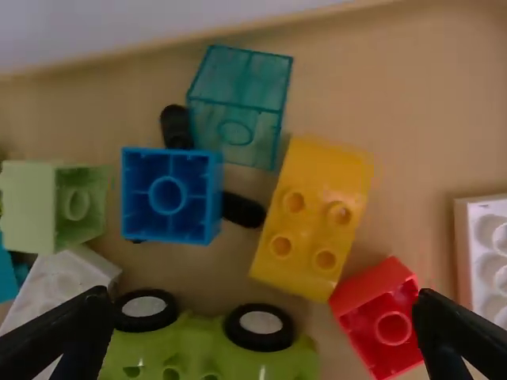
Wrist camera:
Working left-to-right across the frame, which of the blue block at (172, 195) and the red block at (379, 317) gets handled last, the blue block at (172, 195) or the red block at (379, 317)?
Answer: the red block
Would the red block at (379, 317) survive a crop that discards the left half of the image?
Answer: yes
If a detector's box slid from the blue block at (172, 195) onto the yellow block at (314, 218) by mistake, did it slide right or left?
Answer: right
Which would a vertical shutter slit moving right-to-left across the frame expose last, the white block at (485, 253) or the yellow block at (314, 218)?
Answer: the yellow block
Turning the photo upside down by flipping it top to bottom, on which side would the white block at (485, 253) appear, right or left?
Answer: right
